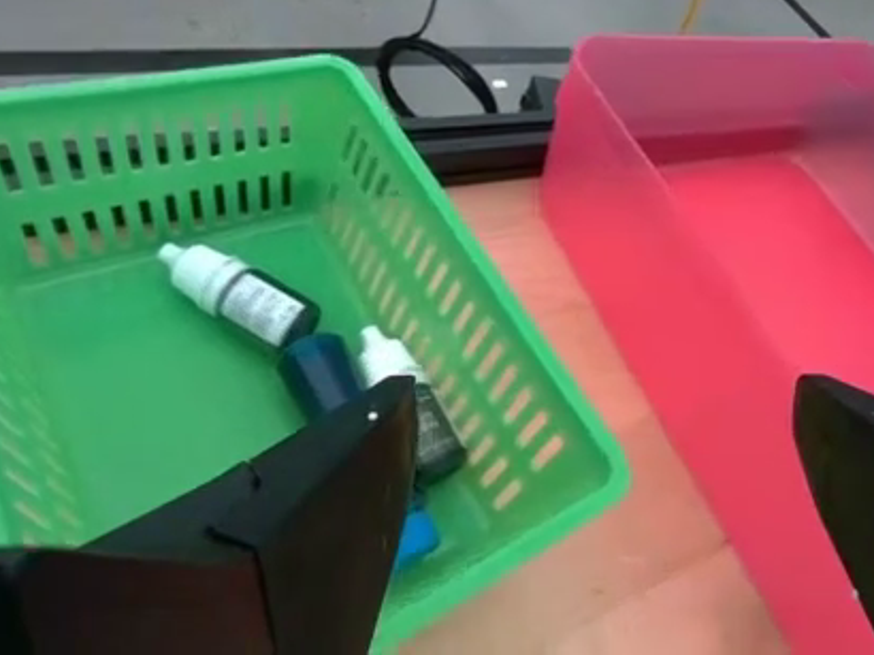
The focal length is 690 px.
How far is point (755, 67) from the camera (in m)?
0.297
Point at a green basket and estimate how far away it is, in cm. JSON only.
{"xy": [111, 395], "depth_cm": 18.2}
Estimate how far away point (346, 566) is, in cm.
7.9
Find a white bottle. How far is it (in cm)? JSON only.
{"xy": [239, 293], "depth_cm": 19.4}
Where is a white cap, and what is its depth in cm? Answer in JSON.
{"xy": [205, 269], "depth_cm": 19.5}
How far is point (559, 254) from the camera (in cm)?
27.1
